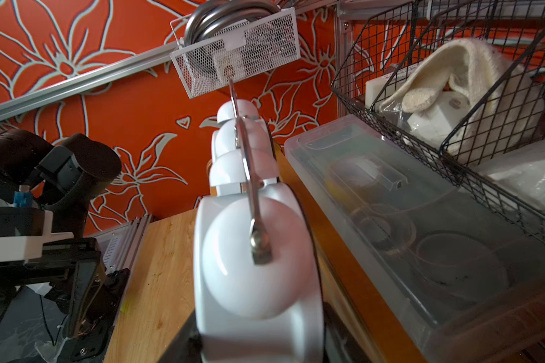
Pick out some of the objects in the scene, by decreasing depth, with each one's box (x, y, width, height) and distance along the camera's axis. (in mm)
white mesh basket: [170, 8, 130, 90], 436 mm
clear plastic bag: [380, 91, 91, 58], 214 mm
white cloth: [381, 38, 163, 126], 179 mm

